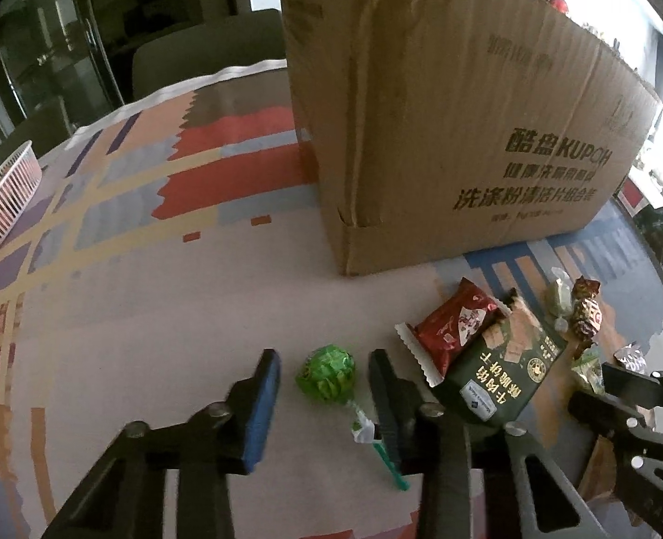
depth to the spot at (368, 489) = 9.9 cm
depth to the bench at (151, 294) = 15.4 cm
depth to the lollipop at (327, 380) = 10.6 cm
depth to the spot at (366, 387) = 12.6 cm
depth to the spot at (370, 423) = 10.8 cm
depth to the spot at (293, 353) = 13.6 cm
